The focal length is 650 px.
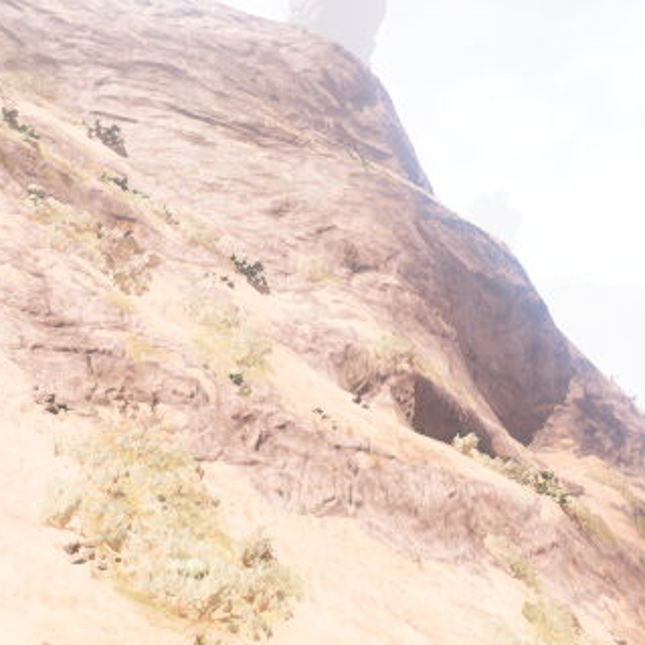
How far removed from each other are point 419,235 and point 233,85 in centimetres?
1254

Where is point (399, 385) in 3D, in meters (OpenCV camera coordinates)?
(1.67, 1.27, 15.13)

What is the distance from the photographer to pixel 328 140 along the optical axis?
104 ft

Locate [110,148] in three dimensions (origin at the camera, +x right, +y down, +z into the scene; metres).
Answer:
(-6.12, -5.02, 17.63)

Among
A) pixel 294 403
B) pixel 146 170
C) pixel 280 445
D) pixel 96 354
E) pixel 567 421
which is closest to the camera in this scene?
pixel 96 354

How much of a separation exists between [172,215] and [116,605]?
11479 mm

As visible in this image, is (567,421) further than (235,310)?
Yes

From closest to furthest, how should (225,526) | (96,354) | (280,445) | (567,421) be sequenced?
1. (225,526)
2. (96,354)
3. (280,445)
4. (567,421)

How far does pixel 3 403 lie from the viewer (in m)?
7.75

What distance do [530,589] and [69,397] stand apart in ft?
27.3

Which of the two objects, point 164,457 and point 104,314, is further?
point 104,314

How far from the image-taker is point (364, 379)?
14742mm

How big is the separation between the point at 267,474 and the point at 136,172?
10.3 meters

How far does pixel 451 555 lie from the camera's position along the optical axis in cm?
1154

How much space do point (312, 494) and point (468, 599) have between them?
2.78 metres

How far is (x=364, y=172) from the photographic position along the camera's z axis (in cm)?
2460

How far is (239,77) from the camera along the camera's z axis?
30.6m

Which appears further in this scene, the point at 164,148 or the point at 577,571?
the point at 164,148

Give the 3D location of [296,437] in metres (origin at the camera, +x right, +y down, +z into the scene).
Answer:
(-0.45, 1.71, 10.65)

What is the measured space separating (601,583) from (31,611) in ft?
39.9

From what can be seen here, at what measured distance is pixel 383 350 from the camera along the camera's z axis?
50.3 ft

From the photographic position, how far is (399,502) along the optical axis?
37.4ft

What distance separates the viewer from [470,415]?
17.2 m
